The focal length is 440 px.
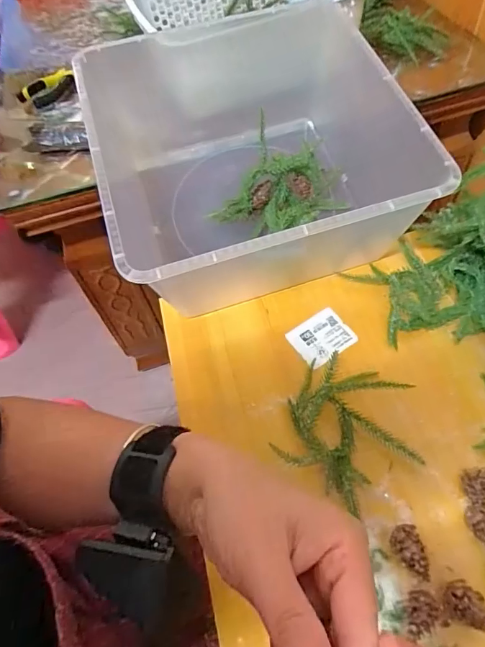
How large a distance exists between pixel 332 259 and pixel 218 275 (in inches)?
4.88

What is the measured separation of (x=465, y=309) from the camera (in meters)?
0.407

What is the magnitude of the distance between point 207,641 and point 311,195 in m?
0.450

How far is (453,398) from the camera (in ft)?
1.294

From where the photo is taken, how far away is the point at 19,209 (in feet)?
1.850

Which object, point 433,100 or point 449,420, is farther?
point 433,100

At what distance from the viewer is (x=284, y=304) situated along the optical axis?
1.545 feet

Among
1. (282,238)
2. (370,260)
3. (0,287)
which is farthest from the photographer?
(0,287)

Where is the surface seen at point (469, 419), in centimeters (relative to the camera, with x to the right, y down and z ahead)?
(20.2, 8.4, 38.4)

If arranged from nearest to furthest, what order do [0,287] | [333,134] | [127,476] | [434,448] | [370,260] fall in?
1. [127,476]
2. [434,448]
3. [370,260]
4. [333,134]
5. [0,287]

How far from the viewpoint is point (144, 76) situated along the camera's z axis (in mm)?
555

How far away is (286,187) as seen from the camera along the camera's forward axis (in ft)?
1.649

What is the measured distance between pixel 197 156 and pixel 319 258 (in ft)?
0.780

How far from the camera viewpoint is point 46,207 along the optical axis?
1.872ft

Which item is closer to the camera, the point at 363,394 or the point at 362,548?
the point at 362,548

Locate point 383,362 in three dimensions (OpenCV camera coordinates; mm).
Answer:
(137, 36, 417)

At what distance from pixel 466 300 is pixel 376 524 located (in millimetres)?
220

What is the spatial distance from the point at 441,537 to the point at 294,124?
19.91 inches

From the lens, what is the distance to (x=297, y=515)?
0.667 feet

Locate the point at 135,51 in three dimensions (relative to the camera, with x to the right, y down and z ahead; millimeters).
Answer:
(-128, -326, 502)

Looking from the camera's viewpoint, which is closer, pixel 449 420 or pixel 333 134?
pixel 449 420

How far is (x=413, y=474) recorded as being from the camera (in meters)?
0.365

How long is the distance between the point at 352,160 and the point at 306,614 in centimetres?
56.1
